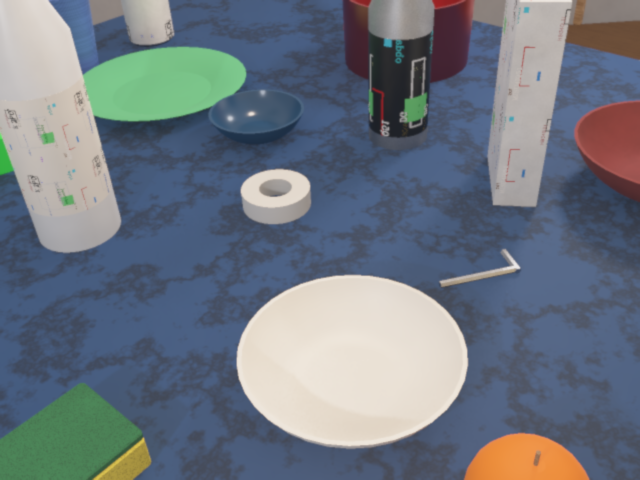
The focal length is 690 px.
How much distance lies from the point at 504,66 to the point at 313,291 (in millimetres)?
275

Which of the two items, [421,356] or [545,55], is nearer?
[421,356]

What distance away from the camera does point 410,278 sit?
0.58m

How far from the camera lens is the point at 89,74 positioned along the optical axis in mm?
899

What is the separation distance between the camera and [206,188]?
2.308 feet

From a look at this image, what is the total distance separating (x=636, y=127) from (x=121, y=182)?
53.8cm

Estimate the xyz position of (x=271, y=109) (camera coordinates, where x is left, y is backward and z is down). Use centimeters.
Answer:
(5.7, -81.3, -15.3)

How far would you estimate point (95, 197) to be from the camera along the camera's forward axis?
24.09 inches

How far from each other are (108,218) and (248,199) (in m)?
0.13

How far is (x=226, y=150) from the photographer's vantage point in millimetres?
763

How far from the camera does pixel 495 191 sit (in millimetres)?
647

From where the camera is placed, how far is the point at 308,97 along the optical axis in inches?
33.85

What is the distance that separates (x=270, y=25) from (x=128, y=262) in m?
0.58

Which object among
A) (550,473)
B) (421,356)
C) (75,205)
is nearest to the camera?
(550,473)

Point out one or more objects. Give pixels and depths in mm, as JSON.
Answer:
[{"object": "bowl", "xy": [352, 361], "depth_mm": 502}]

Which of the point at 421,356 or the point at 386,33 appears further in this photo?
the point at 386,33

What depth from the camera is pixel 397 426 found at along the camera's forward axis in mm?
447

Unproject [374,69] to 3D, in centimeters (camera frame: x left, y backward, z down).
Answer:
(-5.6, -70.8, -17.5)
